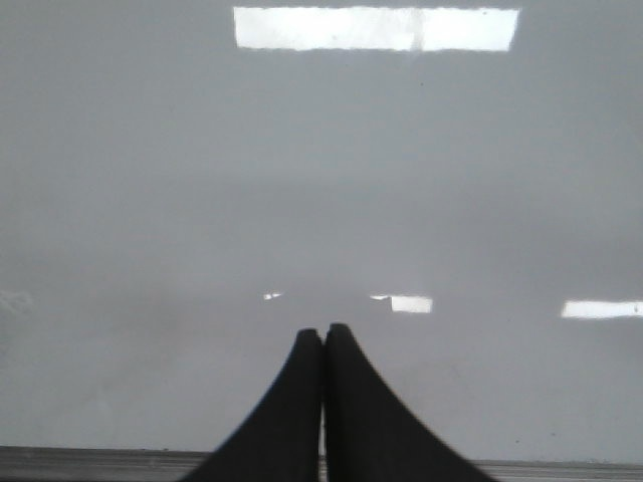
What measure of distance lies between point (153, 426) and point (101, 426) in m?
0.030

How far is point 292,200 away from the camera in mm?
300

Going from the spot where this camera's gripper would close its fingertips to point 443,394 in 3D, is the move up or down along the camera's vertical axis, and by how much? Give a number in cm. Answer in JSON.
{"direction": "down", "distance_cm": 6.7}

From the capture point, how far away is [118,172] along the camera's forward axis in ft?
0.983

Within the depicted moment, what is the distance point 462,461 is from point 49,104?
0.316m

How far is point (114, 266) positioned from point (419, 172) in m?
0.194

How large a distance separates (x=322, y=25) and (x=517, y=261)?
18.7cm

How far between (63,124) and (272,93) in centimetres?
12.7

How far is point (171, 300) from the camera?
298mm

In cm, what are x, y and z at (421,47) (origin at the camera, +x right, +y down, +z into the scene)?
(5.8, -11.2, 30.2)

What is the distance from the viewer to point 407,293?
0.299 metres

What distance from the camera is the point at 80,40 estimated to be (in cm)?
29.9

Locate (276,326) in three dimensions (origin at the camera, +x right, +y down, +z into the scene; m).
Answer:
(-0.030, 0.058, 0.298)

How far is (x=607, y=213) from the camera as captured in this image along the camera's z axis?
11.82 inches

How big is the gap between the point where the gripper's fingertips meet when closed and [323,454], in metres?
0.104

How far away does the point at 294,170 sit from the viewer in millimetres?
301

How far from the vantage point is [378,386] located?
87mm

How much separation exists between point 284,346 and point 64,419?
13.7 centimetres

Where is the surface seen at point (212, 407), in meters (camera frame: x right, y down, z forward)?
(-0.068, 0.106, 0.297)

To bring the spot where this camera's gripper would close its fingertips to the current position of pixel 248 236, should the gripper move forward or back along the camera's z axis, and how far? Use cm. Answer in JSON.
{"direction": "forward", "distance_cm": 18.2}

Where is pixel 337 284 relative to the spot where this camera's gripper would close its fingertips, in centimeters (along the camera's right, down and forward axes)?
(0.6, 0.1, 18.2)

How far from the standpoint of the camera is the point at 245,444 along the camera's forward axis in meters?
0.070
